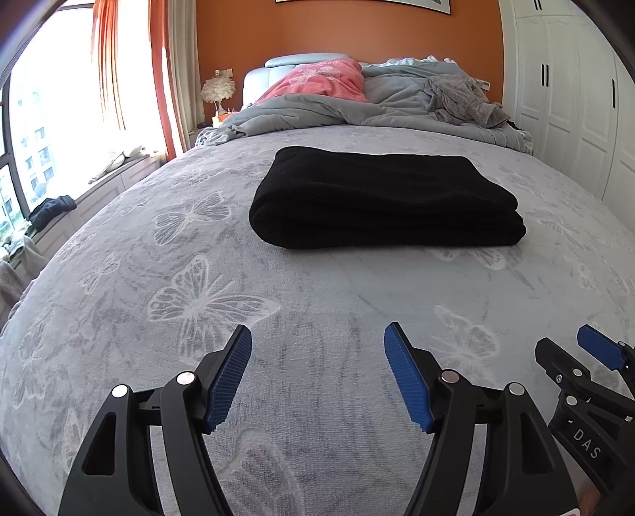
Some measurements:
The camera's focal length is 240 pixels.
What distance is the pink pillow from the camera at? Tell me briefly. Around 37.5 in.
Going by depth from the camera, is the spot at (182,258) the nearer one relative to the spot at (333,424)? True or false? false
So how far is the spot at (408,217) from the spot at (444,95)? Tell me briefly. About 50.2 in, straight-line.
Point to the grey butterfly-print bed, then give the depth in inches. (199,302), 7.1 in
